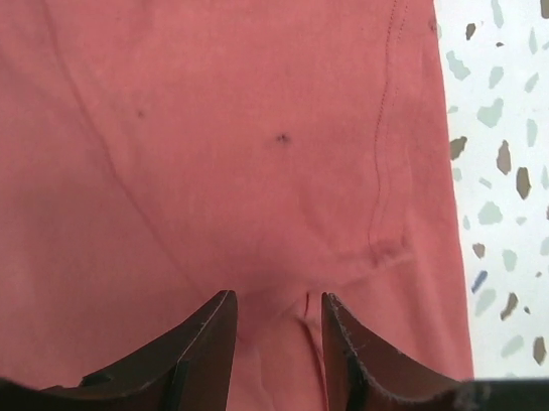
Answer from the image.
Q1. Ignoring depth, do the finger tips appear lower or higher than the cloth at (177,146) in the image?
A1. Lower.

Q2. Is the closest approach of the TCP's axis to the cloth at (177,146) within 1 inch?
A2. No.

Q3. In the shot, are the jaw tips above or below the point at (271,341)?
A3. Above.

